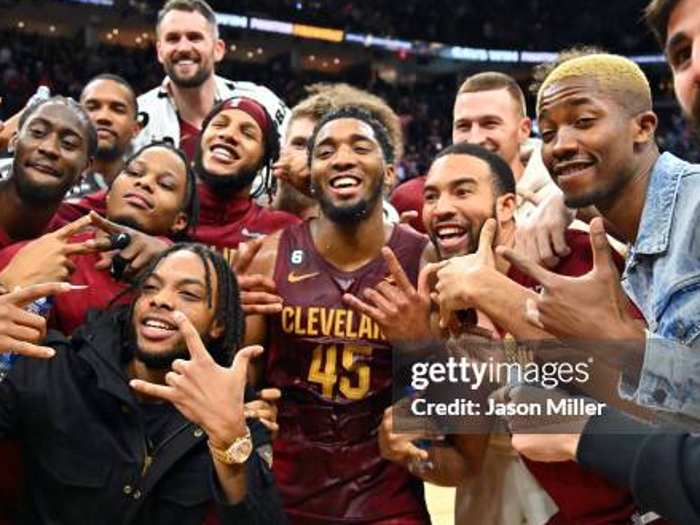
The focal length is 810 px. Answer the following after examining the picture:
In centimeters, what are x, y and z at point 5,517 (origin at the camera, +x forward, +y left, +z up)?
(284, 123, -92)

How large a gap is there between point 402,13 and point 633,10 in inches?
286

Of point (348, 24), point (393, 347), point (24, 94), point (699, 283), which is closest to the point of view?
point (699, 283)

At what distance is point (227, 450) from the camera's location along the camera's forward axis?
2.06 metres

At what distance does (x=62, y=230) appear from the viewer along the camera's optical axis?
2.73m

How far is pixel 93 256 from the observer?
3.16 metres

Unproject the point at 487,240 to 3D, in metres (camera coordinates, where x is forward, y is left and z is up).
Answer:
(2.57, -0.43, 0.07)

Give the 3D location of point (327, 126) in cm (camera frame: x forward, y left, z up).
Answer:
(344, 10, 57)

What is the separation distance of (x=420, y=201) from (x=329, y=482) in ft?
7.31

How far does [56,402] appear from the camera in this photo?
7.84 ft

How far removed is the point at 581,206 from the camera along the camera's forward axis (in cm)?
259

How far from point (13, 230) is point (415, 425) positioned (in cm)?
195

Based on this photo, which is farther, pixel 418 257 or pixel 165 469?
pixel 418 257

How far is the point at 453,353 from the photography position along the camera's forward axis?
8.82ft

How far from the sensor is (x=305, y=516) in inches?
119

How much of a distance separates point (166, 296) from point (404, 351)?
2.82 ft

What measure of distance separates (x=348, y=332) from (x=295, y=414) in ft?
1.26

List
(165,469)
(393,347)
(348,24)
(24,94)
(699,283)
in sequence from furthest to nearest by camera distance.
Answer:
1. (348,24)
2. (24,94)
3. (393,347)
4. (165,469)
5. (699,283)

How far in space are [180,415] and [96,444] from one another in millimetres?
260

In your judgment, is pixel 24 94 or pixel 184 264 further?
pixel 24 94

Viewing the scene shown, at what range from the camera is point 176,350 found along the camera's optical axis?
251 cm

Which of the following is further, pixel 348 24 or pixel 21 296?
pixel 348 24

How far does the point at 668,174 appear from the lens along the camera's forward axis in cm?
228
